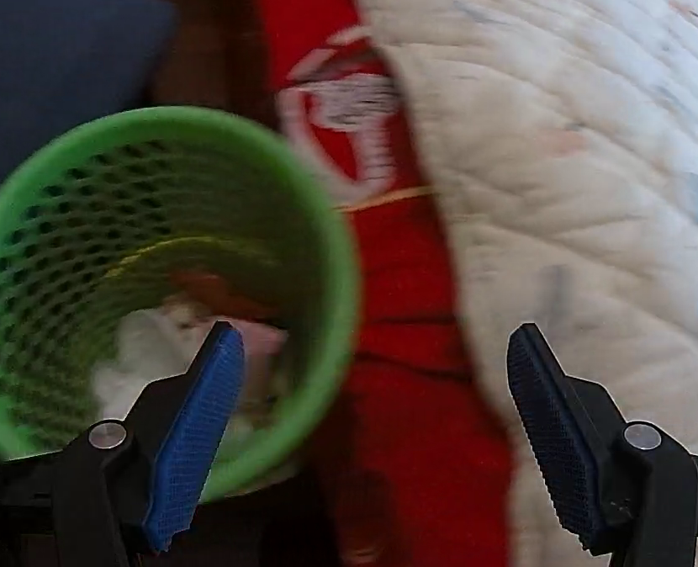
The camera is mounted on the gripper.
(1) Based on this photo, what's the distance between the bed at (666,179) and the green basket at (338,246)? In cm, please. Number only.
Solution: 19.5
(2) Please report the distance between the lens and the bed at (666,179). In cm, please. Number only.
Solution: 24.9
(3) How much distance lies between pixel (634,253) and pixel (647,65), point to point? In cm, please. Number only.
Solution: 19.5
